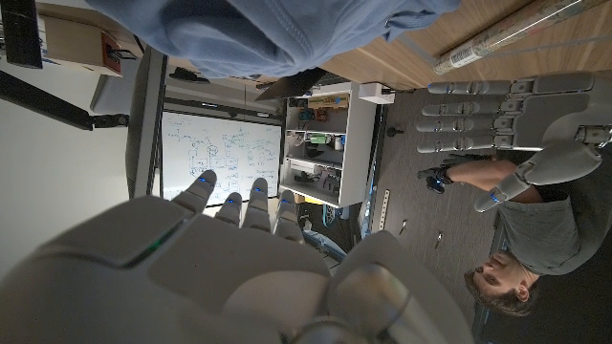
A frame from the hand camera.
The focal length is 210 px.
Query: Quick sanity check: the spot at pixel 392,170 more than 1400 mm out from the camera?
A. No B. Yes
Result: B.
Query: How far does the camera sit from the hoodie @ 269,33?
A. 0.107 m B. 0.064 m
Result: A.
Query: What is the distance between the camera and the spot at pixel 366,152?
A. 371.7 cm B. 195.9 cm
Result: B.
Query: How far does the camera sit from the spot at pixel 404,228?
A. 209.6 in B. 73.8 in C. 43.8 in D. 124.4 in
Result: B.
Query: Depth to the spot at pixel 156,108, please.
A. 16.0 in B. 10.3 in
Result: A.
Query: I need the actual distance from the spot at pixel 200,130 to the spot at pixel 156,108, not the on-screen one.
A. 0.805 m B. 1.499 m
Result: B.
